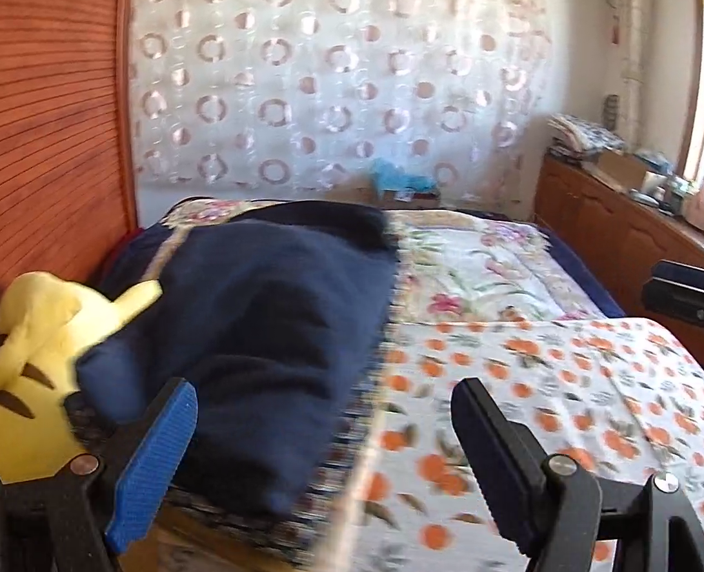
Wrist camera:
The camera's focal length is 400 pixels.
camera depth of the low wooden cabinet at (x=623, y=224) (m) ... 1.53
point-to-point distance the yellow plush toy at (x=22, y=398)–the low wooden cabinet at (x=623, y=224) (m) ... 2.09
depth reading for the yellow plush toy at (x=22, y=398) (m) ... 0.34
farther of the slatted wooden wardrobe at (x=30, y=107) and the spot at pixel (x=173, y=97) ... spot at pixel (x=173, y=97)
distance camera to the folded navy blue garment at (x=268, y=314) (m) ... 0.23
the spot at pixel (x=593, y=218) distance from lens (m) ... 1.75
